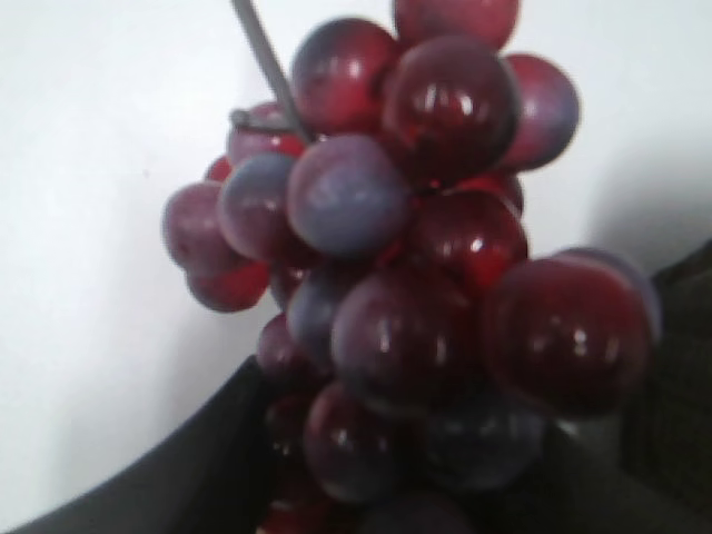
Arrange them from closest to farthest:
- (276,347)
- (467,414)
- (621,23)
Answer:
(467,414) < (276,347) < (621,23)

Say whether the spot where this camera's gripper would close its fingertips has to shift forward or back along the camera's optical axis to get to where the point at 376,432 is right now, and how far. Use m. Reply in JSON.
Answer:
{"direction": "back", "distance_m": 0.037}

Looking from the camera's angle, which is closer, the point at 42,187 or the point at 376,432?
the point at 376,432

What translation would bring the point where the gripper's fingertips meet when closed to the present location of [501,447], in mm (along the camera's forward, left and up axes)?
(-40, -18, 4)

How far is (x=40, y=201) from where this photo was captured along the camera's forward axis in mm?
165

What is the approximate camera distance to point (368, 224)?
7.7cm

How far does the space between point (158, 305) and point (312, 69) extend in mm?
112

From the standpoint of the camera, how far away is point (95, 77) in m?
0.17

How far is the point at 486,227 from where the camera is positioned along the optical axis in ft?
0.27

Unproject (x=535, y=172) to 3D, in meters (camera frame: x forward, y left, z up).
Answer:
(0.191, -0.061, 0.027)

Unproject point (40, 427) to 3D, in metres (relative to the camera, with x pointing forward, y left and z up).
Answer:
(0.167, 0.097, -0.053)

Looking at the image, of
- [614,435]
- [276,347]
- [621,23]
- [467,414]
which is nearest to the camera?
[467,414]

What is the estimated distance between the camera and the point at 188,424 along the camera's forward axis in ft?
0.29

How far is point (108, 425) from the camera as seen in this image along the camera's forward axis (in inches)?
6.71

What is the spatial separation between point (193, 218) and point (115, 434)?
101 millimetres

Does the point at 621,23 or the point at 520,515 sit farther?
the point at 621,23

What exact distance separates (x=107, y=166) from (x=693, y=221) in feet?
0.67

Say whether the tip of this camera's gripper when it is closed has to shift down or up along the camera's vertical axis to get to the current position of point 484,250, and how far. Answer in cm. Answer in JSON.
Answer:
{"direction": "up", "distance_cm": 3.3}

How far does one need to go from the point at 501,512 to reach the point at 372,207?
59 millimetres

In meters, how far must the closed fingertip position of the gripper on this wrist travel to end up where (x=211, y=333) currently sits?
0.07

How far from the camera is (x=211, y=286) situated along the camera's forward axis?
0.12 m

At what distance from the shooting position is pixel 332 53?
8.4cm

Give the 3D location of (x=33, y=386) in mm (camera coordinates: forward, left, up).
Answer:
(166, 98, -41)

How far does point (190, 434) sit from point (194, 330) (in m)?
0.09

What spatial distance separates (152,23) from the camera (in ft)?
0.56

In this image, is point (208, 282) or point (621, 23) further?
point (621, 23)
